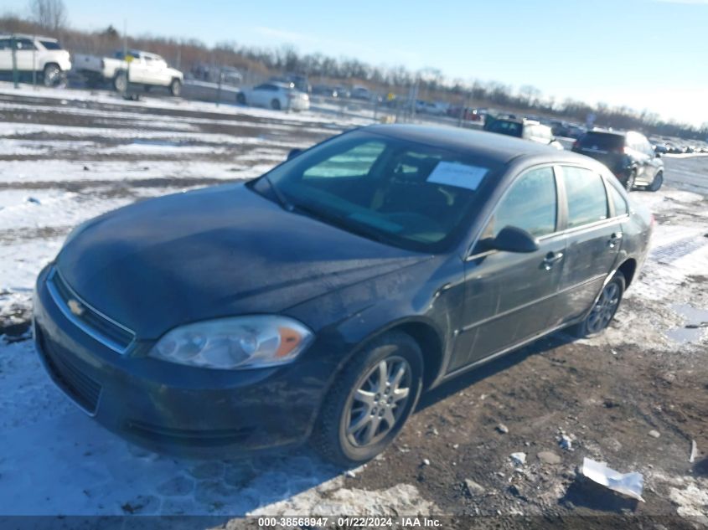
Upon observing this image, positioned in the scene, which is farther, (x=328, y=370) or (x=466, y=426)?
(x=466, y=426)

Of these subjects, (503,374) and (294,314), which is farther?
(503,374)

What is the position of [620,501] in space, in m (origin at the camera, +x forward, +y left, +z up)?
(3.18, -1.42, -1.27)

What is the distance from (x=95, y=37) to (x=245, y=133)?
45.6 meters

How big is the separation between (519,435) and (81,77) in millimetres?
31821

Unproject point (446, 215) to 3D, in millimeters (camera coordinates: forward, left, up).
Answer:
(3518, -546, 293)

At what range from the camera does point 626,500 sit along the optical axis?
3176mm

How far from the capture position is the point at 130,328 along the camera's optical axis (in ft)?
8.43

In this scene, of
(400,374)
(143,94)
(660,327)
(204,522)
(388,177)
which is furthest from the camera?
(143,94)

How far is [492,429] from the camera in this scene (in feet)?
12.2

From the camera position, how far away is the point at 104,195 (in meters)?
7.99

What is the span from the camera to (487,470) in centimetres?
331

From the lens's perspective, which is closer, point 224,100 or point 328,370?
point 328,370

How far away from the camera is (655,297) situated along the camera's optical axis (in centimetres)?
681

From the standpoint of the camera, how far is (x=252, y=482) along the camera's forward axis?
9.63 ft

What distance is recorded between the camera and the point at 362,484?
3.05 metres

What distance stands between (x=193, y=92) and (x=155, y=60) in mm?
6511

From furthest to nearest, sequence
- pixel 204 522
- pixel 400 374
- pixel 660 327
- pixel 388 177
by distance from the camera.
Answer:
pixel 660 327
pixel 388 177
pixel 400 374
pixel 204 522

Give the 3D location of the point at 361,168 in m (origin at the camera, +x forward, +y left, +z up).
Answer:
(4.29, -0.05, 0.70)

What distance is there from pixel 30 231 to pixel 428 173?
14.5 ft

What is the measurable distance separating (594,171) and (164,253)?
11.3ft

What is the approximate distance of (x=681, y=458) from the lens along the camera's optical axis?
3729mm

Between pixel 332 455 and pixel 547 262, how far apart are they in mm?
1935
